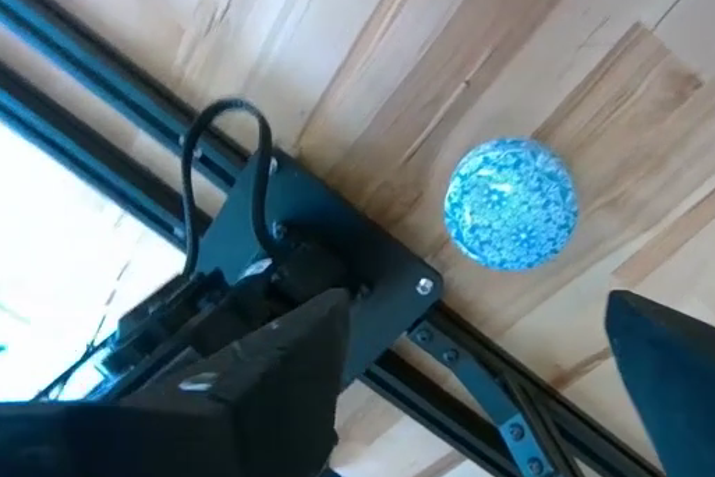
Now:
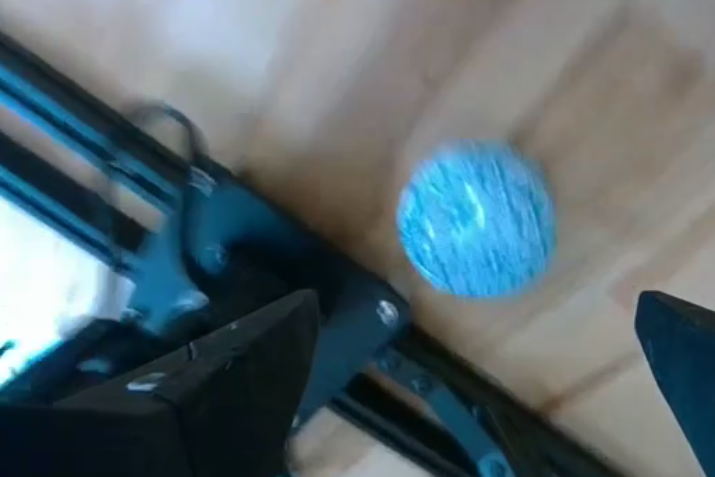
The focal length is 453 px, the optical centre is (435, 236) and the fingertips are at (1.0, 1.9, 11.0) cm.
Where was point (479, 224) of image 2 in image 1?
[514, 207]
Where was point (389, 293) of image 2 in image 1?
[427, 269]
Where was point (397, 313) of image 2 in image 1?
[433, 288]
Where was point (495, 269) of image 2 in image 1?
[525, 248]
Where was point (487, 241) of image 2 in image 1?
[520, 223]
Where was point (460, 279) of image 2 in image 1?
[494, 256]
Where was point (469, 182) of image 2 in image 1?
[507, 170]
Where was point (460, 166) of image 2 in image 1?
[499, 156]
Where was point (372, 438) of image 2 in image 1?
[399, 410]
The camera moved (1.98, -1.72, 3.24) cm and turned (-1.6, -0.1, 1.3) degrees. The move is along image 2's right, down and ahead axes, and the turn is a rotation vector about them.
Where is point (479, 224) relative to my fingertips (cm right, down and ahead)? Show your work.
Same point in image 1: (514, 207)
Lens distortion: small
Without the rotation = (514, 207) rotated by (1.6, 0.1, -1.3) degrees = (514, 192)
Parallax in x = 514 - 479 = 35 px
Pixels from centre = 514 - 435 = 79 px
Depth = (focal length × move right - pixels from centre × move ahead) / parallax = (453 × 1.98 - 79 × 3.24) / 35 = (896.94 - 255.96) / 35 = 640.98 / 35 = 18.3 cm
Right of the camera = (x - centre x) × depth / focal length = (479 - 435) × 18.3 / 453 = 1.8 cm
Down from the camera = (y - centre y) × depth / focal length = (224 - 236) × 18.3 / 453 = -0.5 cm
Offset = (right, down, depth) - fingertips = (1.8, -0.5, 18.3) - (1.0, 1.9, 11.0) = (0.8, -2.4, 7.3) cm
Would the fingertips close on that exact spot? no
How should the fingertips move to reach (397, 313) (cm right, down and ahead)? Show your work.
Same point in image 1: (433, 288)
Lens distortion: small
Without the rotation = (433, 288) rotated by (1.6, 0.1, -1.3) degrees = (435, 275)
Parallax in x = 435 - 397 = 38 px
Pixels from centre = 435 - 435 = 0 px
Depth = (focal length × move right - pixels from centre × move ahead) / parallax = (453 × 1.98 - 0 × 3.24) / 38 = (896.94 - 0) / 38 = 896.94 / 38 = 23.6 cm
Right of the camera = (x - centre x) × depth / focal length = (397 - 435) × 23.6 / 453 = -2.0 cm
Down from the camera = (y - centre y) × depth / focal length = (313 - 236) × 23.6 / 453 = 4.0 cm
Offset = (right, down, depth) - fingertips = (-2.0, 4.0, 23.6) - (1.0, 1.9, 11.0) = (-3.0, 2.1, 12.6) cm
Would the fingertips close on that exact spot? no
